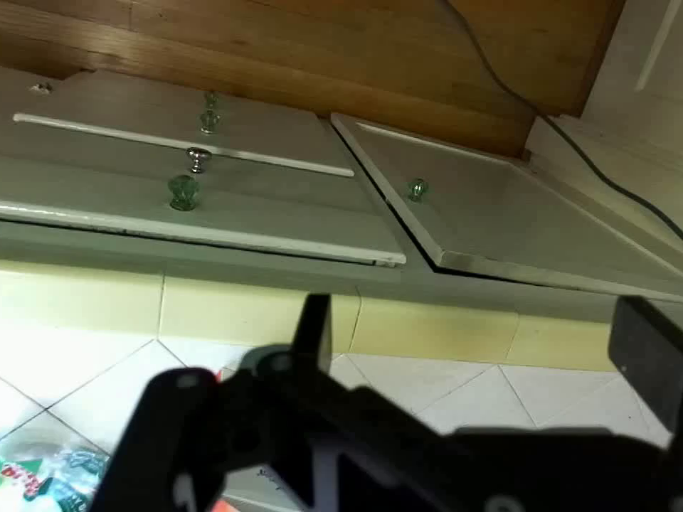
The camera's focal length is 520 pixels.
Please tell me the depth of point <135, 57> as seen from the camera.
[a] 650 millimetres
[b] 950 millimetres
b
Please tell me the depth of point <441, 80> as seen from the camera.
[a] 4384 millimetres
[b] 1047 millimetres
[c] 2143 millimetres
b
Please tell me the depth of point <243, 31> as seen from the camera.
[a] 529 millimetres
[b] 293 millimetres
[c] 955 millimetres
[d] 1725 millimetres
c
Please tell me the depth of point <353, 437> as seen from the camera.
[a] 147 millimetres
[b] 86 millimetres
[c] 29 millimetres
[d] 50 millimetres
b
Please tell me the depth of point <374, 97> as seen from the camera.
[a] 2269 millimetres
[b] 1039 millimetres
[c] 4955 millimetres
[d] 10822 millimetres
b
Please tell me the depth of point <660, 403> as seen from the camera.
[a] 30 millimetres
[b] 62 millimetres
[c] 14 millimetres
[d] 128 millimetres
d
